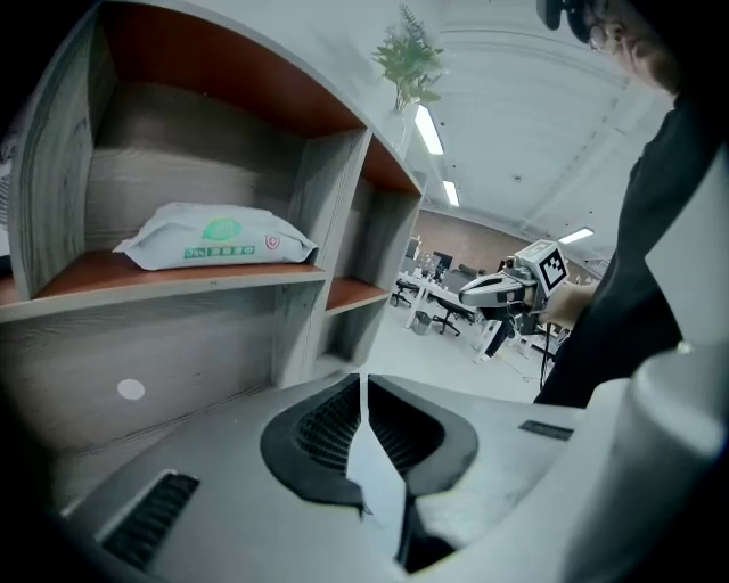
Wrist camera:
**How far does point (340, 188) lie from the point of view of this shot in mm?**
Somewhere near 206 millimeters.

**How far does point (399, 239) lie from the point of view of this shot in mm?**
Somewhere near 432 millimeters.

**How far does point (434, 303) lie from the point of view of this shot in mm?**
Somewhere near 4051 millimeters.

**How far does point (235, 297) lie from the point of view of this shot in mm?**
Somewhere near 256 millimeters.

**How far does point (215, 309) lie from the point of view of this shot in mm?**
Somewhere near 232 millimeters.

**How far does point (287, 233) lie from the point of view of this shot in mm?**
Somewhere near 189 millimeters.

